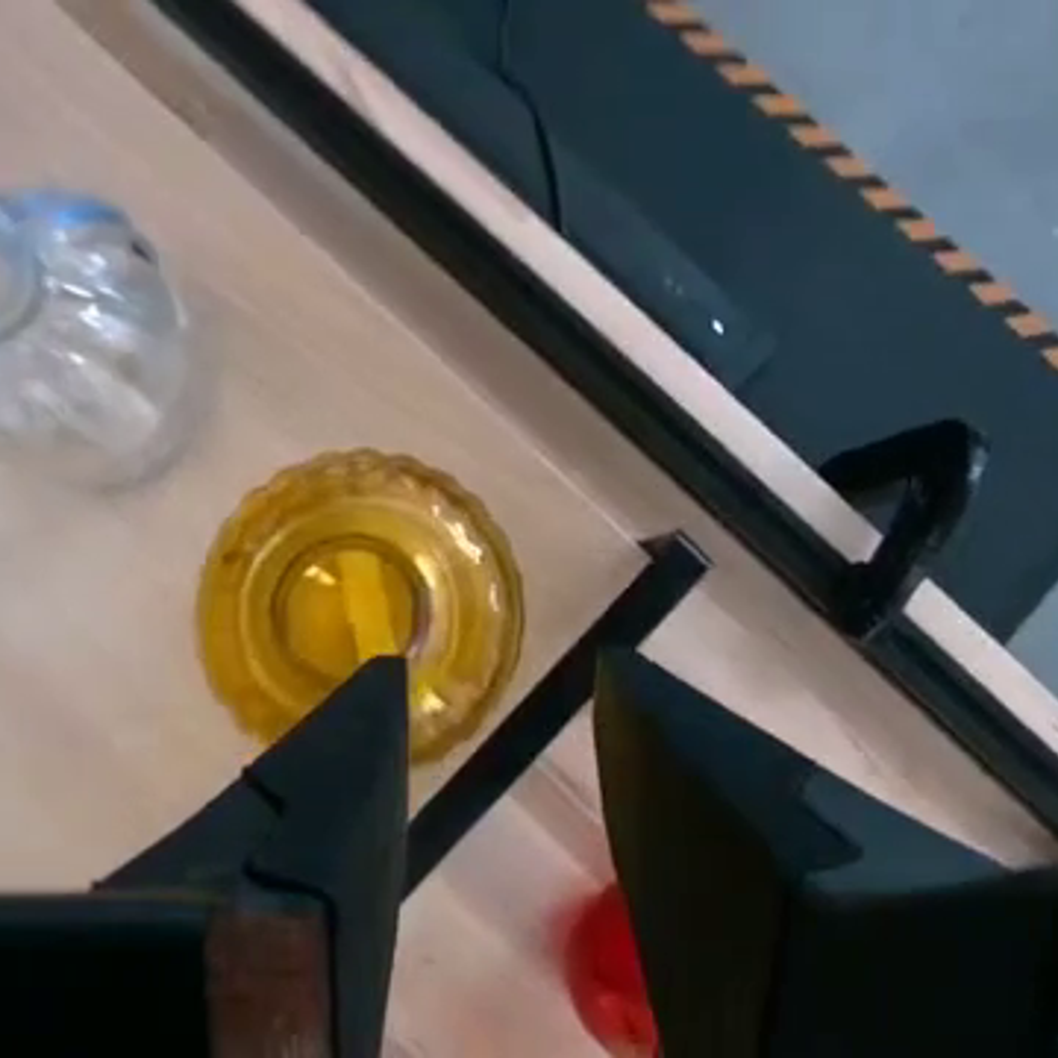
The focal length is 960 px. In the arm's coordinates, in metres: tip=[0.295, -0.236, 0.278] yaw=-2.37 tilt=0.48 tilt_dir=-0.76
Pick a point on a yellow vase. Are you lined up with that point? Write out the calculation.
Yellow vase: pixel (351, 601)
Going straight down, the gripper lands at: (478, 677)
Gap right in the image ≈ -0.024 m
Gap up in the image ≈ 0.013 m
Image right, in the arm's axes = (cos(yaw), sin(yaw)) = (cos(-2.37), sin(-2.37)) = (-0.717, -0.697)
Image up, in the arm's axes = (-sin(yaw), cos(yaw)) = (0.697, -0.717)
Move = gap right · image right + gap up · image up = -0.024 · (-0.717, -0.697) + 0.013 · (0.697, -0.717) = (0.026, 0.007) m
Target = tip + move = (0.295, -0.236) + (0.026, 0.007) = (0.321, -0.229) m
Length of the move = √(0.026² + 0.007²) = 0.027 m
Lined up (within 0.02 m)? 0.027 ≥ 0.02, so no
